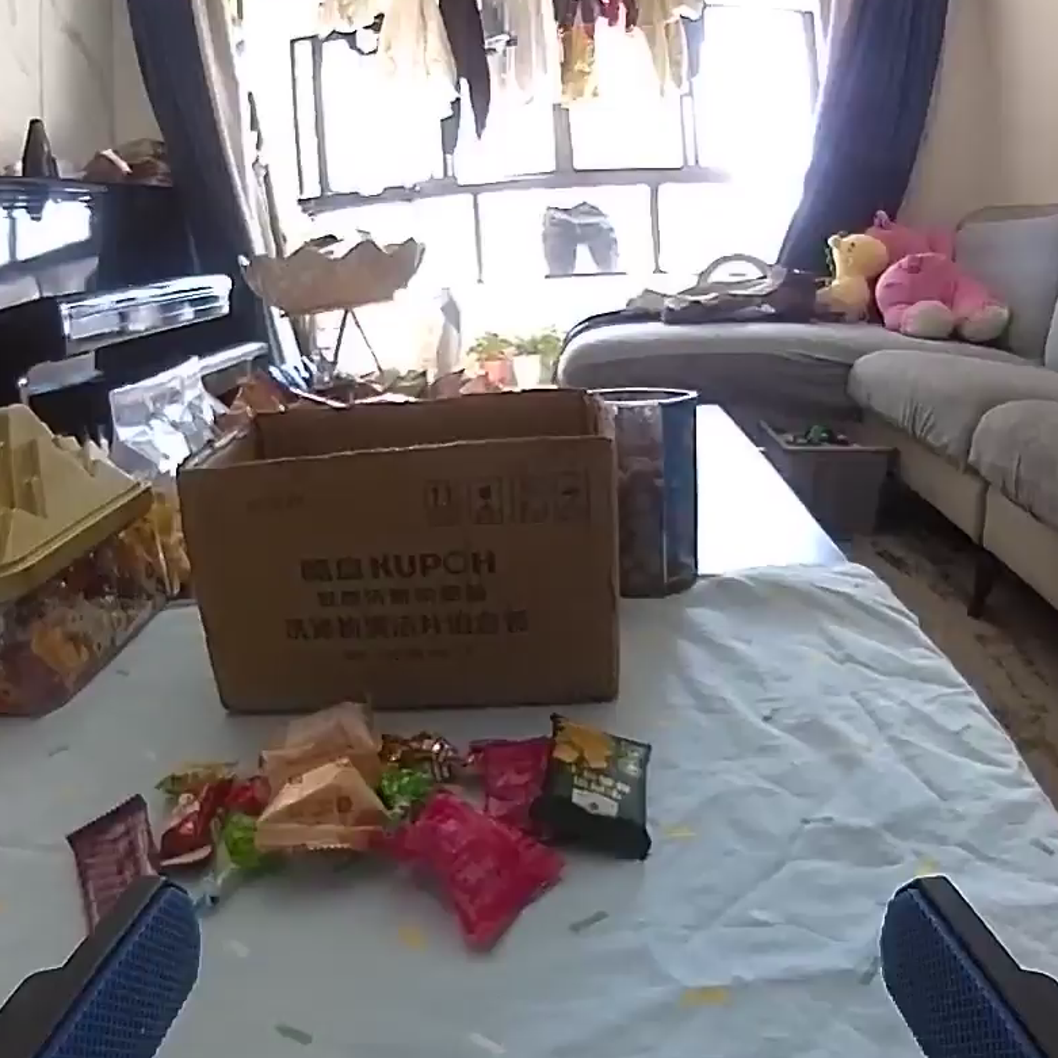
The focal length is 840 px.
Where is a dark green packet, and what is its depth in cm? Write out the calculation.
Position in the image: (592, 802)
Endpoints: (545, 775), (645, 799)
Size in the image = √((645 - 545)² + (799 - 775)²) = 103 px
Actual size ≈ 4.6 cm
Depth = focal length × actual size / size in the image = 840 × 4.6 / 103 = 37.5 cm
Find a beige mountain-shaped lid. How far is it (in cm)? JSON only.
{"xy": [35, 503], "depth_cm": 48.6}
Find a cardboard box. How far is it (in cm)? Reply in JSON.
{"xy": [374, 552], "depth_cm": 42.0}
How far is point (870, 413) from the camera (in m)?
1.862
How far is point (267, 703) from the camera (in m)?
0.463
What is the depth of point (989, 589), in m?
1.399
